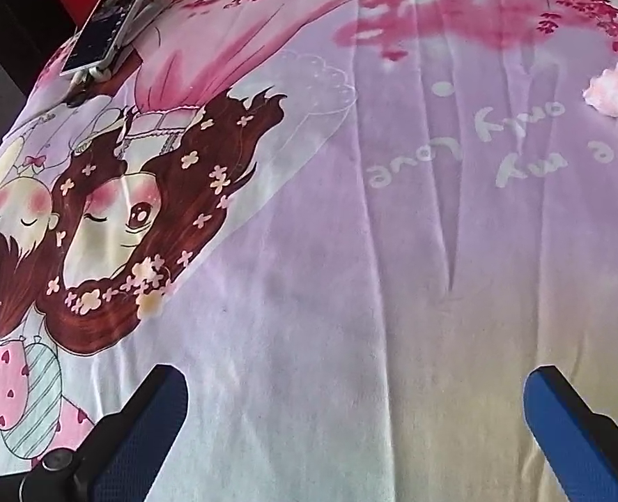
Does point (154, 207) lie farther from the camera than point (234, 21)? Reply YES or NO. NO
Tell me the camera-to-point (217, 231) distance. 0.229 m
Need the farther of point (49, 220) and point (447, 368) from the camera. point (49, 220)
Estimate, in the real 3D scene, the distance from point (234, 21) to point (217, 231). 0.231 m
